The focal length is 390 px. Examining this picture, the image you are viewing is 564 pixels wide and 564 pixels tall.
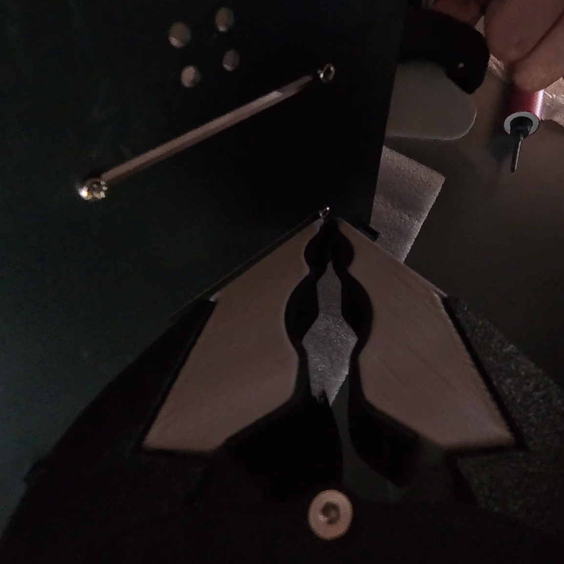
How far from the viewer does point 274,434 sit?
0.070 meters

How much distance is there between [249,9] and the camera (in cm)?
8.7

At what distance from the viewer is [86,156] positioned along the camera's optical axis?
0.085m

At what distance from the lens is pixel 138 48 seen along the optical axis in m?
0.078

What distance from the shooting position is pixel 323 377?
164 millimetres

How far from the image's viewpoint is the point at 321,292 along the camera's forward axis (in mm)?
178

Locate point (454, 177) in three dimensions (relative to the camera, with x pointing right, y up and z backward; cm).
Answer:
(9.8, 5.9, -20.5)

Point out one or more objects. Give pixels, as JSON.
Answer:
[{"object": "small screw", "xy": [325, 211]}]

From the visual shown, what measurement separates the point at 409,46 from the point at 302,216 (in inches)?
3.57

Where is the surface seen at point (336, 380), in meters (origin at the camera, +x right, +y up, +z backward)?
(0.024, -0.040, -0.164)

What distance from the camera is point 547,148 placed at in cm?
21.5

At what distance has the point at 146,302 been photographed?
0.120 m
